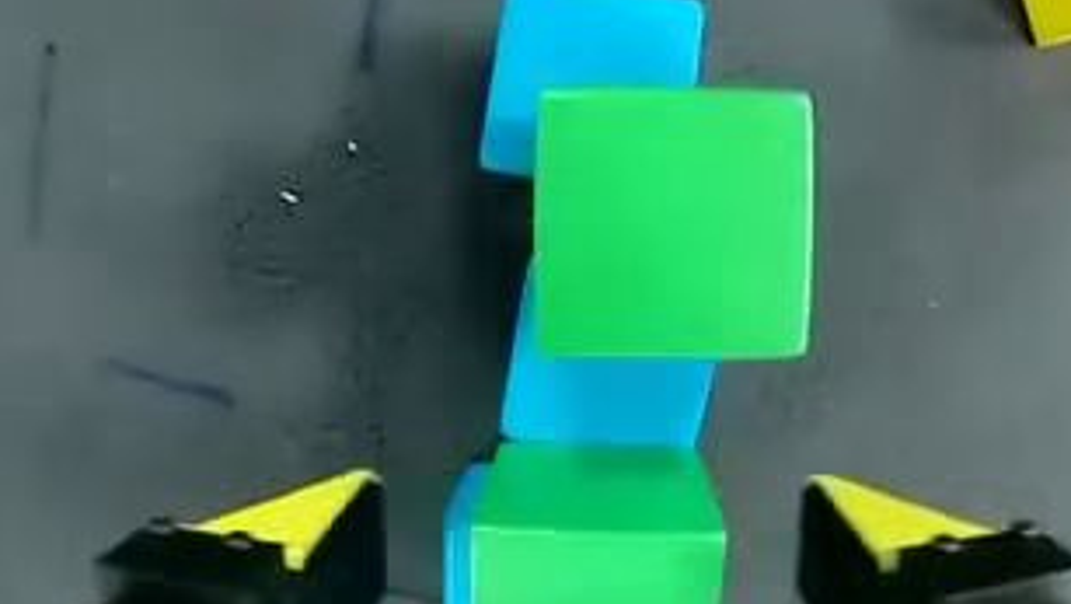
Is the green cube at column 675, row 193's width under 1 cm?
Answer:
No
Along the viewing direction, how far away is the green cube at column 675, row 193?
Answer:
7.7 cm
